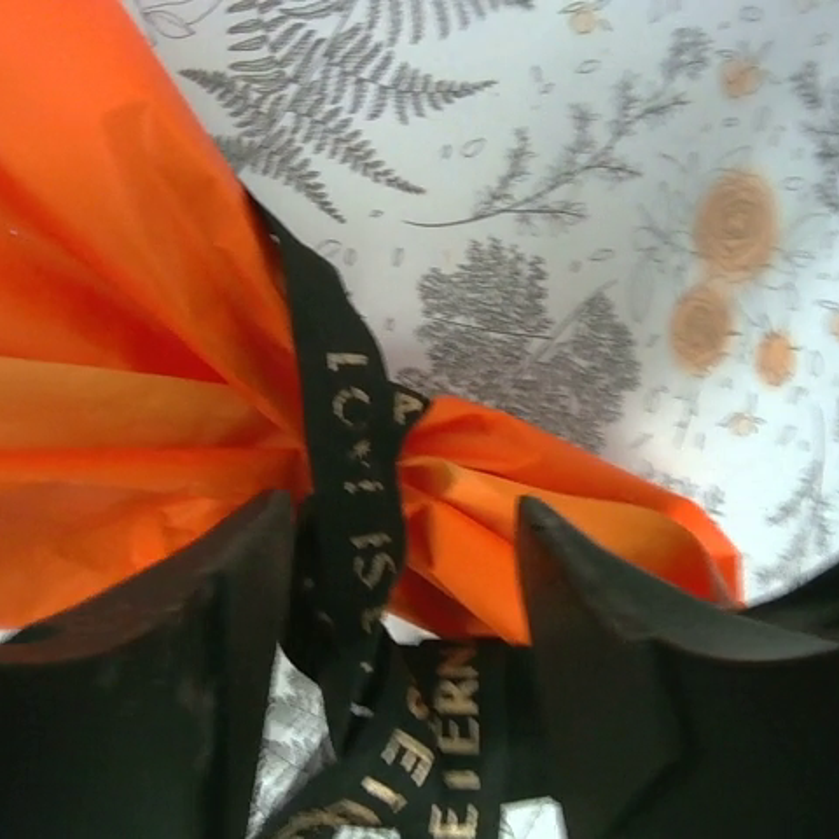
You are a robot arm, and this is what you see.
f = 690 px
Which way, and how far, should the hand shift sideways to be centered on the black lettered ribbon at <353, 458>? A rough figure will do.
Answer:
Left by 1 cm
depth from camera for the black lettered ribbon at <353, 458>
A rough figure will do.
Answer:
Approx. 16 cm
